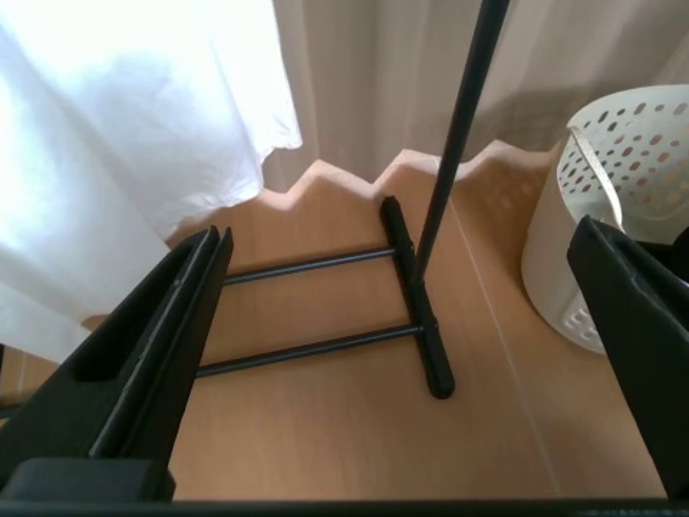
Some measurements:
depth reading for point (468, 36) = 0.747 metres
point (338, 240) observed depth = 0.945 metres
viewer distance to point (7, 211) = 0.355 metres
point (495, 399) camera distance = 0.786 metres
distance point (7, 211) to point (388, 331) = 0.596 metres
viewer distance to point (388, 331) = 0.829 metres
